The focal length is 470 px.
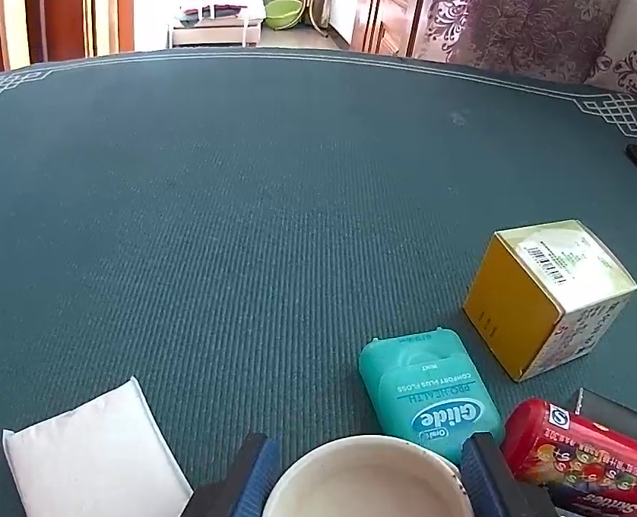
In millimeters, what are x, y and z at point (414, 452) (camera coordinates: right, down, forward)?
(22, 46, 102)

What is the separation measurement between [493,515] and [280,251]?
15.6 cm

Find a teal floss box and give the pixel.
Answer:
(426, 392)

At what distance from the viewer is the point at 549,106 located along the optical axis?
42.0cm

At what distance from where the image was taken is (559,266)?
6.20 inches

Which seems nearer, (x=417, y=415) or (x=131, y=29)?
(x=417, y=415)

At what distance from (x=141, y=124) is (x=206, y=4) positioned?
2.730 m

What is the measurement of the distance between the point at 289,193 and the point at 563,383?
166mm

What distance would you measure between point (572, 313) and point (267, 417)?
0.112 metres

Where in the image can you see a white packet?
(92,476)

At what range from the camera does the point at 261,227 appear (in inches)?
8.92

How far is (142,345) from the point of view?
0.170 metres

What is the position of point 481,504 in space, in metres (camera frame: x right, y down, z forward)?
(0.035, 0.053, 0.087)

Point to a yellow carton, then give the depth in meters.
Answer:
[548,297], 0.147 meters

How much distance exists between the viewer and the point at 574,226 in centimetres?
18.0

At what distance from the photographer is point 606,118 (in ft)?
1.422

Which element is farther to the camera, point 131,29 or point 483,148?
point 131,29

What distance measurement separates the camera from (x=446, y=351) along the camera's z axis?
0.158 m

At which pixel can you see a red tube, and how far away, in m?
[616,472], 0.109 m

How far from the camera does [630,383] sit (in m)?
0.175

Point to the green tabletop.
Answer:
(191,244)
